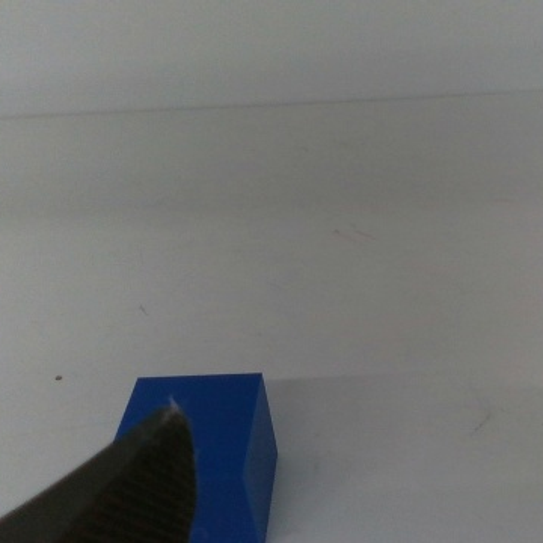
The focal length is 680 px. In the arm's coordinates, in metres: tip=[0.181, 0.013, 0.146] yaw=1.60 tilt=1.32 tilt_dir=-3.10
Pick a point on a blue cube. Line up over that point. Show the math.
Blue cube: at (220, 400)
Spot straight below the gripper: below the picture
Gap right in the picture: about -0.067 m
Gap up in the picture: about 0.112 m
Picture right, in the arm's axes = (cos(yaw), sin(yaw)) = (cos(1.60), sin(1.60)) = (-0.029, 1.000)
Picture up, in the arm's axes = (-sin(yaw), cos(yaw)) = (-1.000, -0.029)
Move = gap right * picture right + gap up * picture up = -0.067 * (-0.029, 1.000) + 0.112 * (-1.000, -0.029) = (-0.110, -0.070) m
Goal = tip + move = (0.181, 0.013) + (-0.110, -0.070) = (0.071, -0.057) m
Length of the move = sqrt((-0.110)^2 + (-0.070)^2) = 0.130 m
Lined up already (within 0.02 m)? 0.130 >= 0.02, so no
